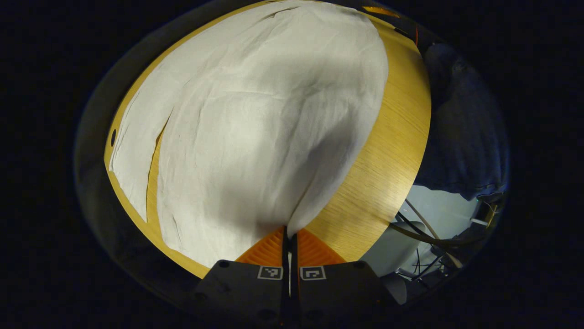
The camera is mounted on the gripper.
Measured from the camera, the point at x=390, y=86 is 114 mm away.
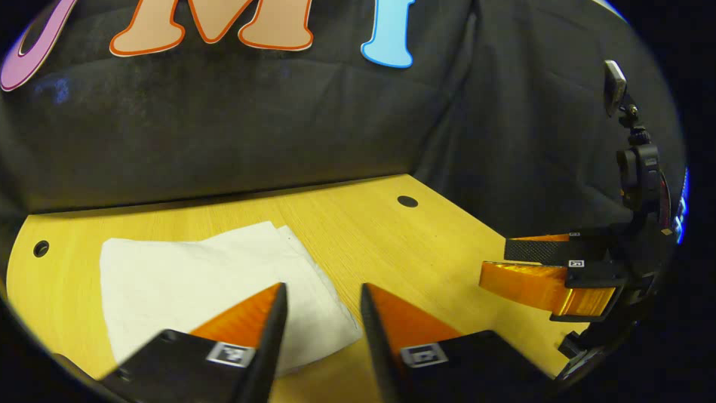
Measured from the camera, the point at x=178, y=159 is 309 mm away.
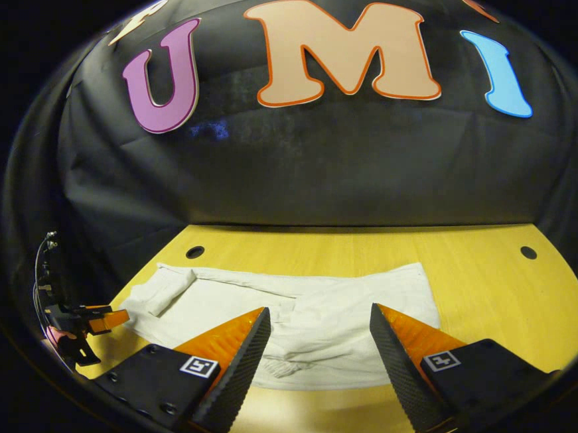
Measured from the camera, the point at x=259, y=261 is 502 mm away.
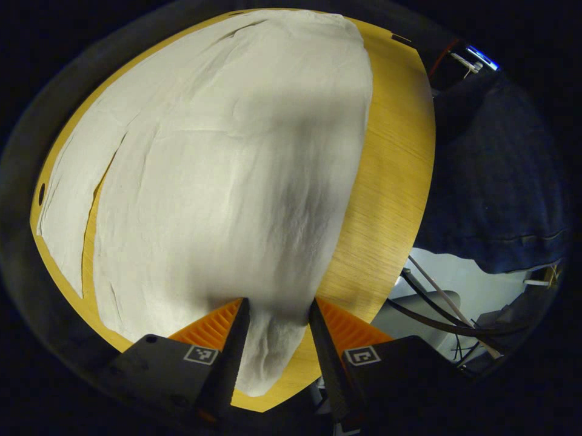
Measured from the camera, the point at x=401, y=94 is 142 mm away.
